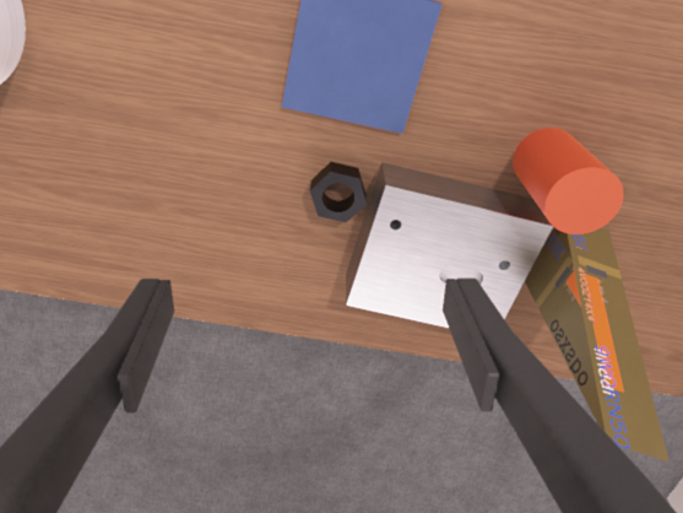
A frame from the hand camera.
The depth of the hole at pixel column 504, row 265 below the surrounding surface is 0.6 centimetres.
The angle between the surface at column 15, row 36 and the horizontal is 89°.
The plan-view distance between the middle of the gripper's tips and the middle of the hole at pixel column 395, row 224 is 11.5 centimetres.
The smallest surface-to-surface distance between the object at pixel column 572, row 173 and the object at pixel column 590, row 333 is 3.0 centimetres.
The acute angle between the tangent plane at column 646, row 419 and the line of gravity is 21°.
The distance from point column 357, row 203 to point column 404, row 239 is 4.5 centimetres.
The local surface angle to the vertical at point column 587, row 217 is 90°.
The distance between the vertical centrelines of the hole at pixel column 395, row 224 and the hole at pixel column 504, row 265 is 8.8 centimetres.
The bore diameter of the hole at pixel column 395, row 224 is 0.9 centimetres.
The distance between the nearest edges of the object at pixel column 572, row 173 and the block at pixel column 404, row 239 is 1.0 centimetres.
